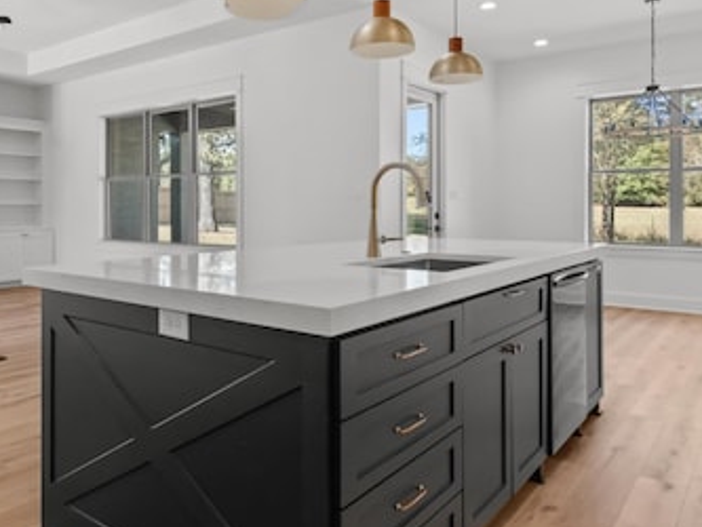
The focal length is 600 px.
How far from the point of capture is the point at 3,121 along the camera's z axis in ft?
25.6

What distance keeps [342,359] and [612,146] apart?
263 inches

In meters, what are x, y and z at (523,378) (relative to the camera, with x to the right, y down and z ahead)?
(0.61, 0.41, 2.32)

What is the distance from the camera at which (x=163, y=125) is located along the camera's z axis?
7.23m

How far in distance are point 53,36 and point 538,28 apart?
17.9 ft

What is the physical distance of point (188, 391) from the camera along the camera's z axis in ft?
4.96

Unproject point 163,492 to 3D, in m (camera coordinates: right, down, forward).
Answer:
(-0.51, 0.61, 1.59)

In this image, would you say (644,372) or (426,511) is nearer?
(426,511)

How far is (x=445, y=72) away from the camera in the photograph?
317 cm

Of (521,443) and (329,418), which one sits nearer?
(329,418)

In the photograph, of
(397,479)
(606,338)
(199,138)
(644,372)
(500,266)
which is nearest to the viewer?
(397,479)

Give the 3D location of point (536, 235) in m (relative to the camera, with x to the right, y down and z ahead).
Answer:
(2.17, -0.36, 7.51)

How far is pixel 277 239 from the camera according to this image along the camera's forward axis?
20.3 feet

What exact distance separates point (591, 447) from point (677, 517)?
630 mm

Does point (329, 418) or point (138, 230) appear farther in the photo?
point (138, 230)

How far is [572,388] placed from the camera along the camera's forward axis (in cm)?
288

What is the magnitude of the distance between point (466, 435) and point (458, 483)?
0.45 feet

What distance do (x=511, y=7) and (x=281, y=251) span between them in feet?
13.5

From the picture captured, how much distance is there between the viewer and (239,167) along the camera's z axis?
6275 millimetres

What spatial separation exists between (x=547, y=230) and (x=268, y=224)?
341cm

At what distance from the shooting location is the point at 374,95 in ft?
17.5

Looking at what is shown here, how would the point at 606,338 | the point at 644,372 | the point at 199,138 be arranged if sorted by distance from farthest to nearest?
the point at 199,138
the point at 606,338
the point at 644,372

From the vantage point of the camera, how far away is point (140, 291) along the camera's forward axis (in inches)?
61.2
